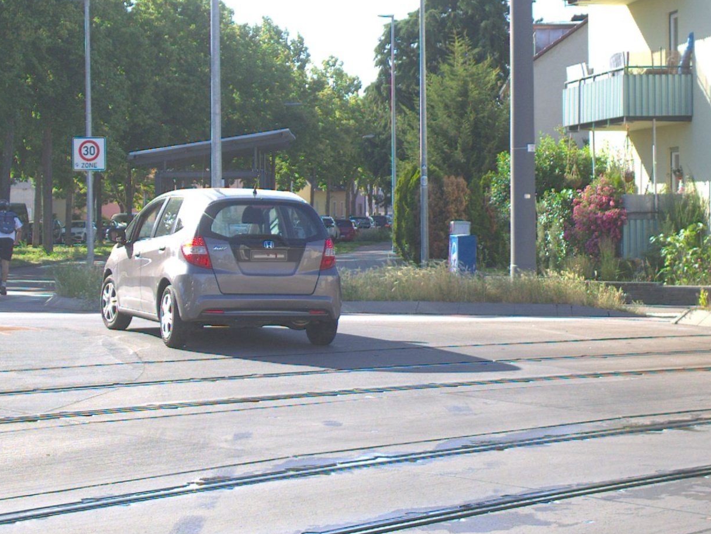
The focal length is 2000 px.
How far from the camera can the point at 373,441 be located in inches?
491

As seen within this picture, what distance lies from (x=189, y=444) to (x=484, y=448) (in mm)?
1817

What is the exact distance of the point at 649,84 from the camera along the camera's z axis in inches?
1553

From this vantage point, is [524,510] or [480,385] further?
[480,385]

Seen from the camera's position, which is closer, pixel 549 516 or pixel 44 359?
pixel 549 516

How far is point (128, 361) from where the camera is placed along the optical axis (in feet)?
58.5

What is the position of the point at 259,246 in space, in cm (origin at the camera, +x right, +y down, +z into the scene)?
(-88, -19, 1851)

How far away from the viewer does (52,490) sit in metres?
10.4

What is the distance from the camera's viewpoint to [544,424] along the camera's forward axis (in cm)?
1337

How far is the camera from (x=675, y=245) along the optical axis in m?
36.4

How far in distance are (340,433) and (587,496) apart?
2879 millimetres

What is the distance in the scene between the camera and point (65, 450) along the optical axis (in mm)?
11895

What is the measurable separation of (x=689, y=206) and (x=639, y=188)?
4735 mm

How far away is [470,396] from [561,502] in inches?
191

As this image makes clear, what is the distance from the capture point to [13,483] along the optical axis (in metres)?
10.6

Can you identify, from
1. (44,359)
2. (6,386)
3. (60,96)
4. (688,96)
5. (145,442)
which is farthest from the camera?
(60,96)

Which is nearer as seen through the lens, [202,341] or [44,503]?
[44,503]

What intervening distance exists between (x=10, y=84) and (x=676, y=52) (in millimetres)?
22197

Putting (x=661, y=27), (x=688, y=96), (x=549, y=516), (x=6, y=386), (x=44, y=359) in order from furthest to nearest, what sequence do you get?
(x=661, y=27) > (x=688, y=96) > (x=44, y=359) > (x=6, y=386) > (x=549, y=516)

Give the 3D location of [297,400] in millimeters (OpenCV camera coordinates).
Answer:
(-430, 987, 14917)

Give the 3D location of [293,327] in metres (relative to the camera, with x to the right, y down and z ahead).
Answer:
(-0.59, 0.57, 19.15)

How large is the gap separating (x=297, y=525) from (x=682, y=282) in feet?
74.5

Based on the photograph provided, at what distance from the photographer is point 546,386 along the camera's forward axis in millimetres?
16174
